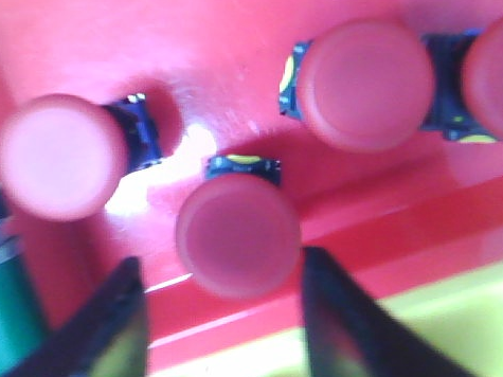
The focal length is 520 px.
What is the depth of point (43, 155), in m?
0.15
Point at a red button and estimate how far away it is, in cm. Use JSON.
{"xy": [60, 147], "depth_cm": 15.4}
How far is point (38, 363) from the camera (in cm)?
7.3
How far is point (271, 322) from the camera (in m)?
0.21
